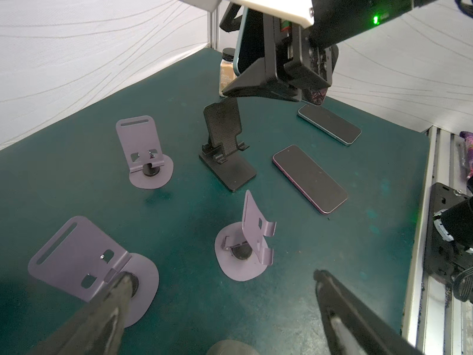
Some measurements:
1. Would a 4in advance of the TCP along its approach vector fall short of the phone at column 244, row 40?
yes
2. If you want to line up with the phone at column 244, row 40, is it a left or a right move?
right
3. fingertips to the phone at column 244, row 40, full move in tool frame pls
right 0.9in / up 4.2in / forward 5.8in
